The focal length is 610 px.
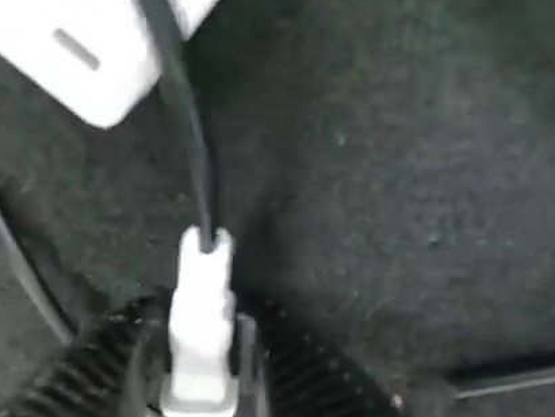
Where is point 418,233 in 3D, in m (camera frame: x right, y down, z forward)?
(0.025, 0.004, 0.110)

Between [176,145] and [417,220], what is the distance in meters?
0.044

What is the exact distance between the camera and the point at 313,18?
0.300 feet

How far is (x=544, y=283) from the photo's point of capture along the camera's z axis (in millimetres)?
113

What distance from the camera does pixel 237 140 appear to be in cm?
10.5

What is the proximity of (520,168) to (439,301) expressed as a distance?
3.1 centimetres

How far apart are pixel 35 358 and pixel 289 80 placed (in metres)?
0.099

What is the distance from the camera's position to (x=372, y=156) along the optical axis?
0.103 meters

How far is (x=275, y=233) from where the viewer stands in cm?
11.5

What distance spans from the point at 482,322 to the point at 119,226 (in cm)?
7.2

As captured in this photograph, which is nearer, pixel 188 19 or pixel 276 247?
pixel 188 19

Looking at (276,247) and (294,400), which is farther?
(276,247)

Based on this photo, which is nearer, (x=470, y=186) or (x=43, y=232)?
(x=470, y=186)

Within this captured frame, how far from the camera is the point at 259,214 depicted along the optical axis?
0.372ft

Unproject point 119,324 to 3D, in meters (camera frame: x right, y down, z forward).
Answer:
(-0.030, 0.022, 0.113)

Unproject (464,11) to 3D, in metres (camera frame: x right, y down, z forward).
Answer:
(0.026, -0.027, 0.088)

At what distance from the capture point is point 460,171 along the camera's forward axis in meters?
0.102

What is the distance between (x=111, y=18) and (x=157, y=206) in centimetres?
4.1

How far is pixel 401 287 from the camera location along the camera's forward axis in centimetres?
11.8

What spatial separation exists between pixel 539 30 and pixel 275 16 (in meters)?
0.036

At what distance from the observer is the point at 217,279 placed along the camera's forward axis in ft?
0.360
